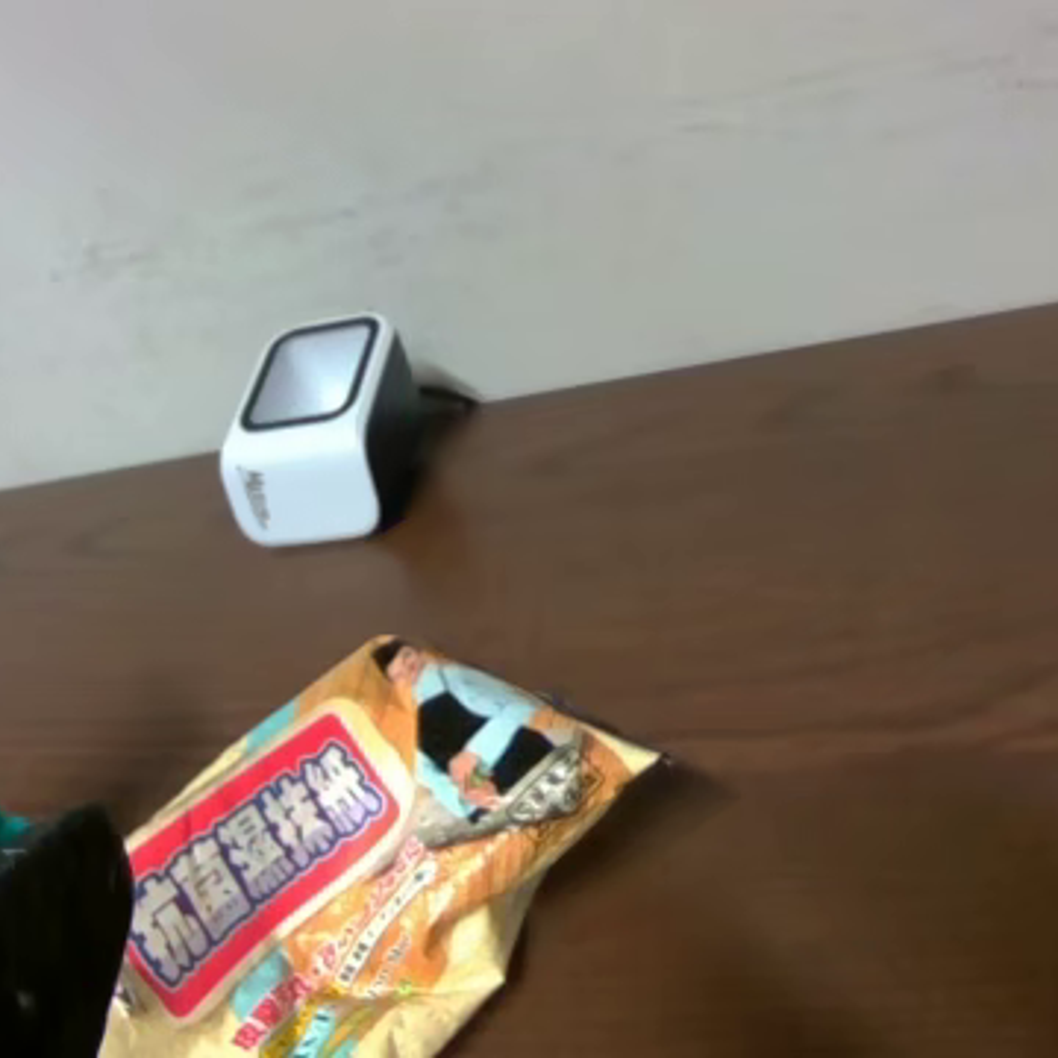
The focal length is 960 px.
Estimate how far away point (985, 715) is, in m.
0.305
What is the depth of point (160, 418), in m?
0.673
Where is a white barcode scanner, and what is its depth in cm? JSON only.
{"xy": [327, 421], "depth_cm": 50.3}
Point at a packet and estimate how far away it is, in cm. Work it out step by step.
Pixel: (342, 862)
Opposite edges: (197, 780), (498, 986)
Apparent span = sqrt((498 - 197)^2 + (986 - 780)^2) = 365 px
Physical span ≈ 9.9 cm
Depth = focal length * physical span / apparent span = 960 * 9.9 / 365 = 26.0 cm
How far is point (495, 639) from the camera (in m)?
0.405
